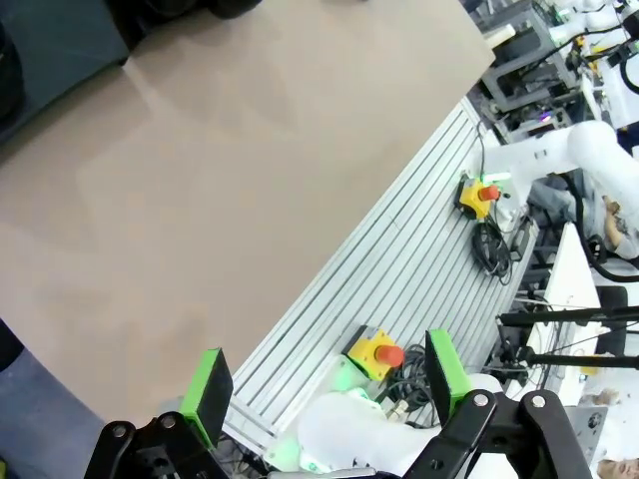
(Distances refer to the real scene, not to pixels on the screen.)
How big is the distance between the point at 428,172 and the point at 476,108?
194.3 cm

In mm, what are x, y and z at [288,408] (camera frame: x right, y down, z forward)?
(-60, 289, 596)

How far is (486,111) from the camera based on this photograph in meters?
2.45

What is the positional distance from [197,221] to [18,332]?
0.25 m

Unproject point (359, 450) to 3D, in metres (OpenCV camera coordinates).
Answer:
(0.055, 0.300, 0.471)

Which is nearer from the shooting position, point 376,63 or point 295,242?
point 295,242

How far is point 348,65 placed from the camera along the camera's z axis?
0.56m

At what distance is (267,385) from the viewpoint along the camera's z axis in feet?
1.91

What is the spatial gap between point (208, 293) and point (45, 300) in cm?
19.4

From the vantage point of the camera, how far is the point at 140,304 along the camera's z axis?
365mm

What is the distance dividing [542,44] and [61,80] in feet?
8.48

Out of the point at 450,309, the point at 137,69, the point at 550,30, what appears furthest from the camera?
the point at 550,30

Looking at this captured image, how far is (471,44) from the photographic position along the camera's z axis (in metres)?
0.81

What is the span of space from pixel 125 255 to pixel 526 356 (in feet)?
3.19

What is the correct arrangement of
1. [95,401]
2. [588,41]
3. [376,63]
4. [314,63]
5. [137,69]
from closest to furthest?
1. [95,401]
2. [137,69]
3. [314,63]
4. [376,63]
5. [588,41]

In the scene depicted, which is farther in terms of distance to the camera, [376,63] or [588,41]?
[588,41]

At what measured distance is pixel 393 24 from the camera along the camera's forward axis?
643mm

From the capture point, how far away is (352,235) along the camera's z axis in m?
0.71

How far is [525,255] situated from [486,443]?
3.745ft

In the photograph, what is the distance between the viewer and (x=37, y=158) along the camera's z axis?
30.9 centimetres

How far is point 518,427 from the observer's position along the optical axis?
8.4 centimetres

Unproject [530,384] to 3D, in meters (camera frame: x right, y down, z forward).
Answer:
(0.585, 0.391, 0.849)
